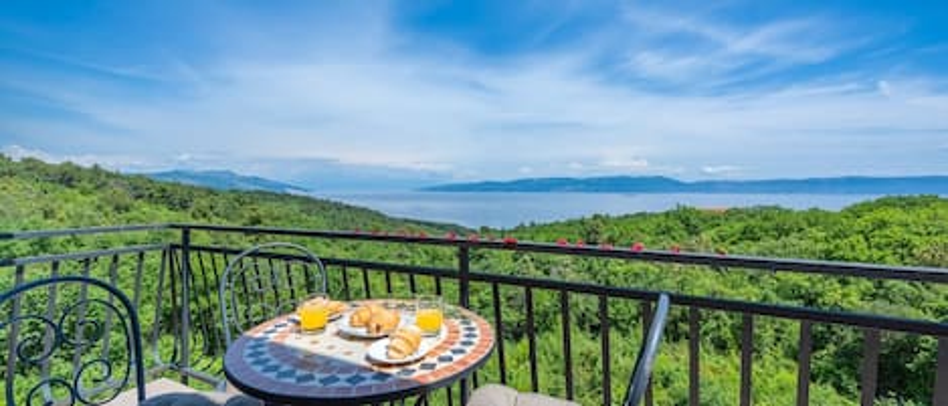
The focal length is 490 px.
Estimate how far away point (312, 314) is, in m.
1.711
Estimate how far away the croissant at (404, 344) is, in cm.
141.8
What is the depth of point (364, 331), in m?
1.646
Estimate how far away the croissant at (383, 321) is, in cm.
161.7
